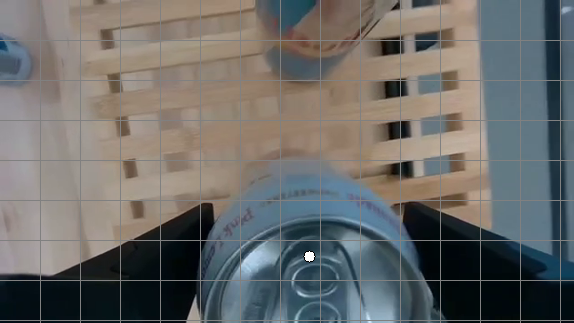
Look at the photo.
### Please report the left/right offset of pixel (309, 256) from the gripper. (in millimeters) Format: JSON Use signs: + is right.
{"right_mm": -4}

